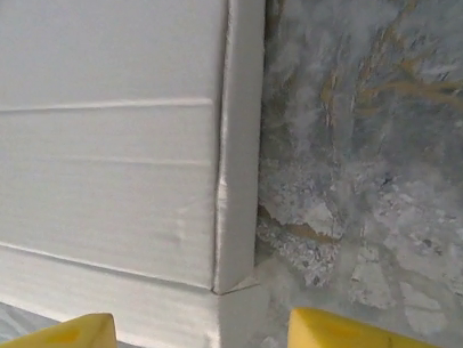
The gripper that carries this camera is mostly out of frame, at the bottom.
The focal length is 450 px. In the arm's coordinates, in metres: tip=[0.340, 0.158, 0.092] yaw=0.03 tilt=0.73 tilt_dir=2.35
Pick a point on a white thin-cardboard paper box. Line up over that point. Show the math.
White thin-cardboard paper box: pixel (86, 71)
Going straight down, the gripper lands at: (314, 274)
Offset right in the picture ≈ -0.078 m
Offset up in the picture ≈ 0.078 m
Picture right, in the arm's axes = (cos(yaw), sin(yaw)) = (cos(0.03), sin(0.03)) = (1.000, 0.030)
Picture up, in the arm's axes = (-sin(yaw), cos(yaw)) = (-0.030, 1.000)
Move = offset right × picture right + offset up × picture up = -0.078 × (1.000, 0.030) + 0.078 × (-0.030, 1.000) = (-0.080, 0.076) m
Target = tip + move = (0.340, 0.158) + (-0.080, 0.076) = (0.260, 0.234) m
Length of the move = √((-0.080)² + 0.076²) = 0.110 m
Already lined up (within 0.02 m)? 0.110 ≥ 0.02, so no
